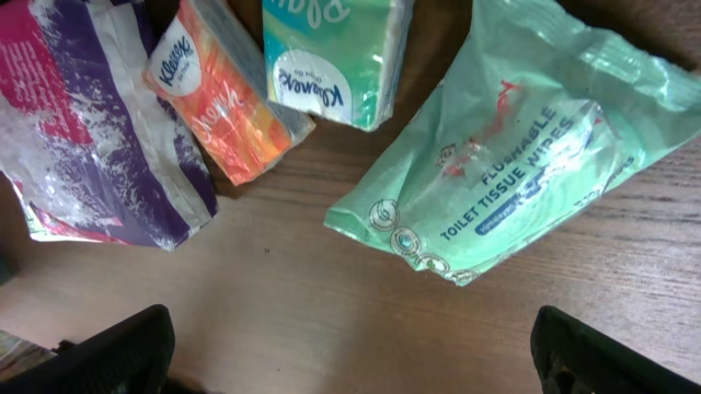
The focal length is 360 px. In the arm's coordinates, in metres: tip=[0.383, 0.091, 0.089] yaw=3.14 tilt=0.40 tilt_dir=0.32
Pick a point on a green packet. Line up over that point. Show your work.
Green packet: at (555, 109)
Going straight down, the gripper lands at: (393, 230)
Gap right in the image ≈ 0.041 m
Gap up in the image ≈ 0.048 m
Image right, in the arm's axes = (cos(yaw), sin(yaw)) = (cos(3.14), sin(3.14)) = (-1.000, 0.002)
Image up, in the arm's axes = (-sin(yaw), cos(yaw)) = (-0.002, -1.000)
Move = gap right · image right + gap up · image up = 0.041 · (-1.000, 0.002) + 0.048 · (-0.002, -1.000) = (-0.041, -0.048) m
Target = tip + move = (0.383, 0.091) + (-0.041, -0.048) = (0.342, 0.043) m
Distance to move = √((-0.041)² + (-0.048)²) = 0.063 m
Lined up before moving (within 0.02 m)? 0.063 ≥ 0.02, so no
